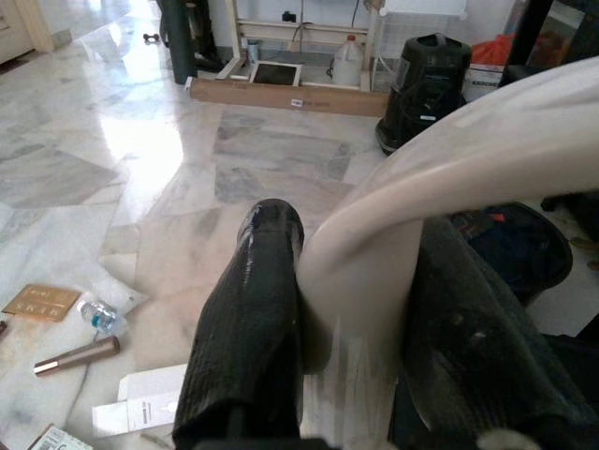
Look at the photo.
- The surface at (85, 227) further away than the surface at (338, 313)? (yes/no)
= yes
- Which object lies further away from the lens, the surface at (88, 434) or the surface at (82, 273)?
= surface at (82, 273)
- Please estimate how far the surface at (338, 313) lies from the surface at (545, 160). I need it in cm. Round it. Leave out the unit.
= 4
